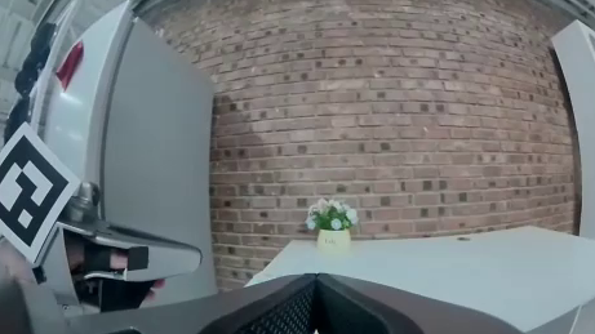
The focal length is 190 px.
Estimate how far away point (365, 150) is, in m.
0.815
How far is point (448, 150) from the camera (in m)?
0.784
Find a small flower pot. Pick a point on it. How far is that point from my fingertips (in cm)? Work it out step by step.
Where the fingertips would meet: pixel (312, 267), depth ~ 10.7 cm
Small flower pot: pixel (334, 243), depth ~ 67.4 cm
Forward = object depth - fingertip depth = 67.4 - 10.7 = 56.7 cm
Right of the fingertips ~ 4.5 cm
Down from the fingertips ~ 18.8 cm
Total distance = sqrt(forward**2 + right**2 + down**2) = sqrt(56.7**2 + 4.5**2 + 18.8**2) = 59.9 cm
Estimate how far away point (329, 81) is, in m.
0.833
